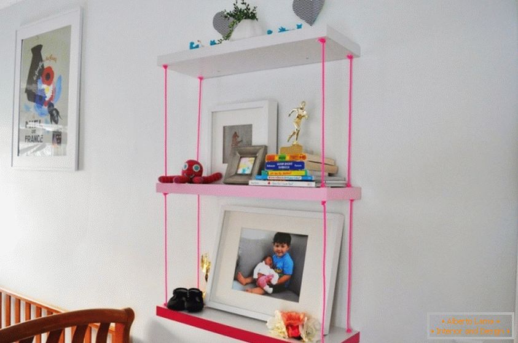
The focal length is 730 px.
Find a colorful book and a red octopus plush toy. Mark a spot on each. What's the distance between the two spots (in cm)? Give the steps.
Colorful book: pixel (282, 183), depth: about 255.9 cm
Red octopus plush toy: pixel (191, 174), depth: about 289.4 cm
Gap across the image: about 34.9 cm
Depth gap = 289.4 - 255.9 = 33.5 cm
Total distance = sqrt(gap across the image^2 + depth gap^2) = sqrt(34.9^2 + 33.5^2) = 48.4 cm
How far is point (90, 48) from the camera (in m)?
3.60
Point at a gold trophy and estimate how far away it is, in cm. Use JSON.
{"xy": [296, 131], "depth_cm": 272.8}
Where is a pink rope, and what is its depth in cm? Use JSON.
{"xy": [351, 202], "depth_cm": 265.6}
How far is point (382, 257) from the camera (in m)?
2.60
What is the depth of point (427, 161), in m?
2.51
